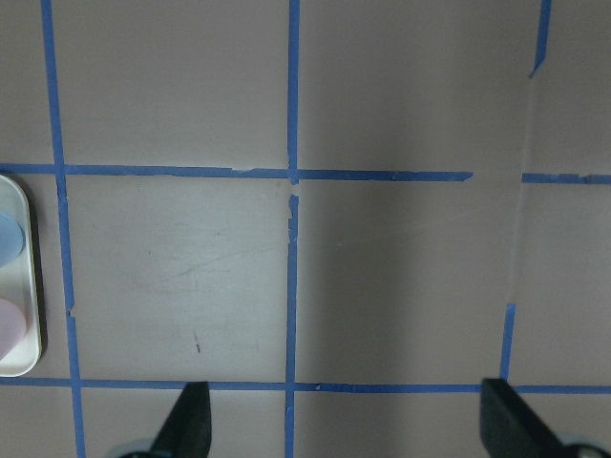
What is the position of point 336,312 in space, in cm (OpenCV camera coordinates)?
(3.1, 9.0, 48.8)

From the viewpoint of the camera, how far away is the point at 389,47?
438 millimetres

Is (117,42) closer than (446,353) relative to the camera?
Yes

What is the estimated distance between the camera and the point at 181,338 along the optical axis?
1.618 ft

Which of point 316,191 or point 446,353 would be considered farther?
point 446,353

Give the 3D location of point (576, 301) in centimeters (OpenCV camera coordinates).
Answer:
(29.5, 7.9, 48.7)

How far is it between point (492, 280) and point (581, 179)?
0.139 m

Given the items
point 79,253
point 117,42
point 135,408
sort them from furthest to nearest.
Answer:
point 135,408, point 79,253, point 117,42

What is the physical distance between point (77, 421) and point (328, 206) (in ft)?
1.251

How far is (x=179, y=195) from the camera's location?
0.464 metres

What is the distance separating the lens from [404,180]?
0.462 m

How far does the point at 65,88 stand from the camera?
0.444 metres

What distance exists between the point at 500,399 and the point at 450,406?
423mm

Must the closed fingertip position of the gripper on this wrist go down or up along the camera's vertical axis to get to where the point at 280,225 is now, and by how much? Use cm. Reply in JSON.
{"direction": "up", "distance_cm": 6.3}

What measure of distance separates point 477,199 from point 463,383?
0.210 m

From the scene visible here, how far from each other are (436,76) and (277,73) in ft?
0.524

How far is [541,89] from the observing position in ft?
1.464

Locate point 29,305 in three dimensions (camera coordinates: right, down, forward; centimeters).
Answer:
(-30.4, 8.2, 48.1)

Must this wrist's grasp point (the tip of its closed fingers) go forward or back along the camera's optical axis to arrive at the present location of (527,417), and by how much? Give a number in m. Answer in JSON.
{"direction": "back", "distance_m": 0.041}

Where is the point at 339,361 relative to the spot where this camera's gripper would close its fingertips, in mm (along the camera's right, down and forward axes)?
(23, 89, 338)

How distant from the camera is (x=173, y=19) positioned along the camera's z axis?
432 mm

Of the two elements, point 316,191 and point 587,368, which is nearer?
point 316,191

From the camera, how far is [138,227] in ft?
1.542

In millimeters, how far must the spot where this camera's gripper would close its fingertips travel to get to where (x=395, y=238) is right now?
327

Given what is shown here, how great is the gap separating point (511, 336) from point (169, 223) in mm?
395

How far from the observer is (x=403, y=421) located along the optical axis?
51.3cm

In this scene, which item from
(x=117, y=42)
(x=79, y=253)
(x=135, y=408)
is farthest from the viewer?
(x=135, y=408)
